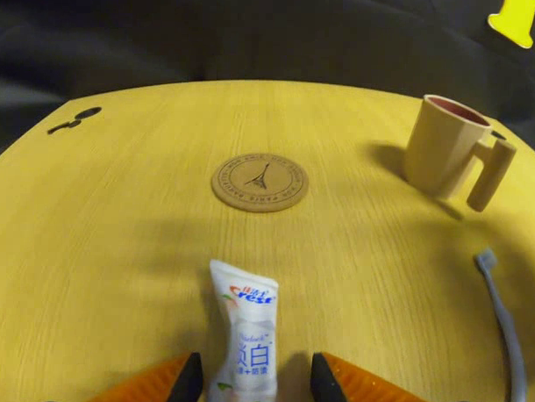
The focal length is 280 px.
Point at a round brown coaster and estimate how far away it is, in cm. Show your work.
Pixel: (260, 182)
Endpoints: (211, 183), (307, 183)
Size in the image = 307 - 211 = 96 px
True size ≈ 9.0 cm
Depth = focal length × true size / size in the image = 280 × 9.0 / 96 = 26.2 cm
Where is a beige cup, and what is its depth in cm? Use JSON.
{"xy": [447, 147], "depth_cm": 20.8}
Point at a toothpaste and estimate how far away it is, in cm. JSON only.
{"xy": [243, 380], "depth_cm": 11.9}
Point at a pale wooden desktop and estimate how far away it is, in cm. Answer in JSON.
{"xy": [66, 266], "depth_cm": 18.6}
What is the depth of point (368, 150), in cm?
31.0
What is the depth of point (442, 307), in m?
0.170
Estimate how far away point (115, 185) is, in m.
0.254
